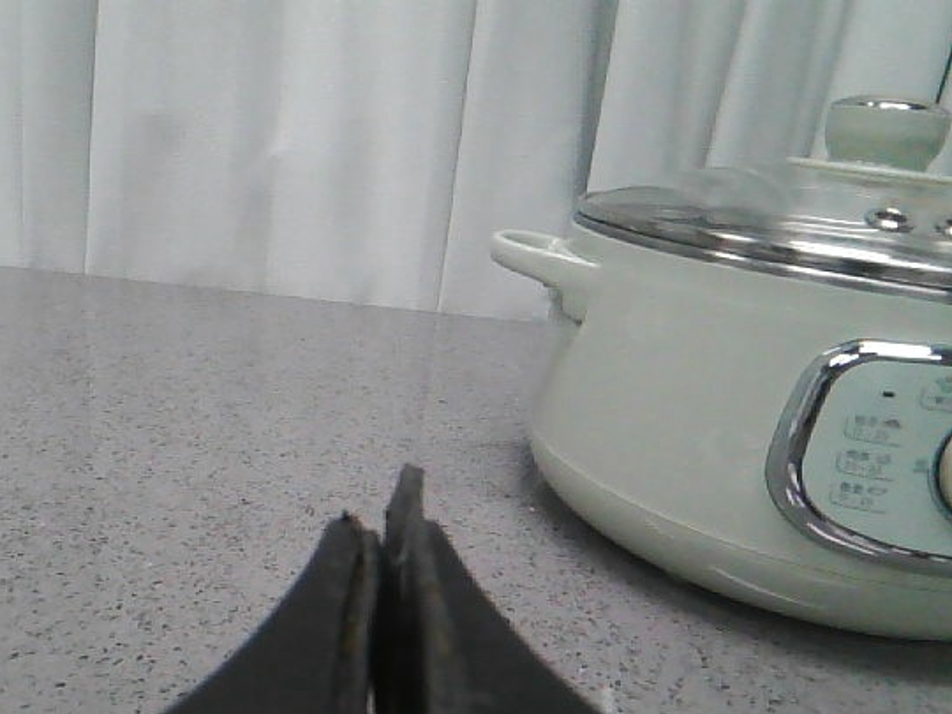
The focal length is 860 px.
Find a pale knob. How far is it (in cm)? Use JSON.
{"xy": [885, 129], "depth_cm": 34.9}
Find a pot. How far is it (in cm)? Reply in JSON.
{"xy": [744, 406], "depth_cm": 29.7}
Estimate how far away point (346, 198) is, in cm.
76.0
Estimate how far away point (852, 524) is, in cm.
28.3
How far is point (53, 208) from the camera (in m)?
0.749
